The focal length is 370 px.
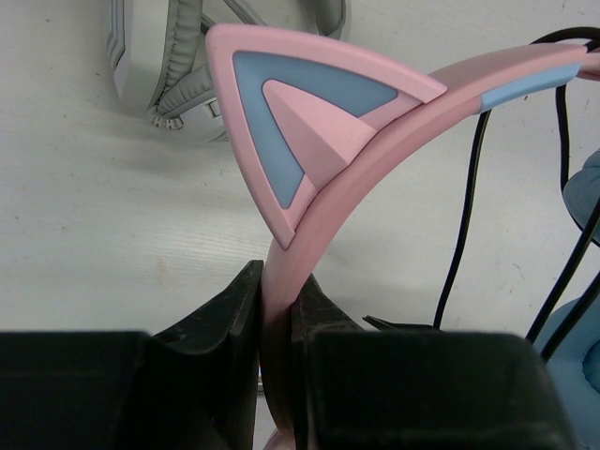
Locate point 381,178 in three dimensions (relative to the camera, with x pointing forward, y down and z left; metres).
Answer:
(0.088, -0.012, -0.021)

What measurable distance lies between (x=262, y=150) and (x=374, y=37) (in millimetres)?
340

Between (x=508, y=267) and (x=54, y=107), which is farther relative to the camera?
(x=508, y=267)

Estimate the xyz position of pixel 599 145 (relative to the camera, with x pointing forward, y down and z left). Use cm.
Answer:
(50.4, -11.5, -42.5)

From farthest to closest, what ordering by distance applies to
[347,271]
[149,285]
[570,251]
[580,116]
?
[570,251] → [580,116] → [347,271] → [149,285]

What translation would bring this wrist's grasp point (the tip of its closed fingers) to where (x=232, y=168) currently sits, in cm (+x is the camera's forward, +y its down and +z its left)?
(19.8, -7.4, 5.2)

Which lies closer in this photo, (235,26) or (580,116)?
(235,26)

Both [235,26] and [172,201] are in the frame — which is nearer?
[235,26]

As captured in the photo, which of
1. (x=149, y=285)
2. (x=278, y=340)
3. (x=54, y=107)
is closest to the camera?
(x=278, y=340)

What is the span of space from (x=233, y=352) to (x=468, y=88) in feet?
0.246

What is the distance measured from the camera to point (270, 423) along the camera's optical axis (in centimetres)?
42.4

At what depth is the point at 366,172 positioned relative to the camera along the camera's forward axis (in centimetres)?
8.5

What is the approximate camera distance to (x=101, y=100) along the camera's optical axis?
30.0 cm

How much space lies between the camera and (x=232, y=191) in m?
0.352

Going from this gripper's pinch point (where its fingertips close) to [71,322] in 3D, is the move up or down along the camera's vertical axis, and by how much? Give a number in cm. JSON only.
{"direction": "down", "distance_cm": 6.8}

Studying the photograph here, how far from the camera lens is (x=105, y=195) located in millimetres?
317

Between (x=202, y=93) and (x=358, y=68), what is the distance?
18.2 cm

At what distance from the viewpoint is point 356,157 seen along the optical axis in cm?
8.7

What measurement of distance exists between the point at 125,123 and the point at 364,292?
0.991ft

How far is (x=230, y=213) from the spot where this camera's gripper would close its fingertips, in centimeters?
21.7

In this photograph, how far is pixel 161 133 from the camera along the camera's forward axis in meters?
0.321

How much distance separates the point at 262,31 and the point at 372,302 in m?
0.395

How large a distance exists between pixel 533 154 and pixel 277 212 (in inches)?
19.66

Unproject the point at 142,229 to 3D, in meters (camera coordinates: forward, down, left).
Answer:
(0.333, 0.001, 0.137)

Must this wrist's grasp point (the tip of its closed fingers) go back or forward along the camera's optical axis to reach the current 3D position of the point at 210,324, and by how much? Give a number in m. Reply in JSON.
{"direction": "back", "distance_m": 0.066}

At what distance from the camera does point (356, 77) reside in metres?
0.079

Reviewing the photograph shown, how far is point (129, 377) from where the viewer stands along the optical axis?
37 mm
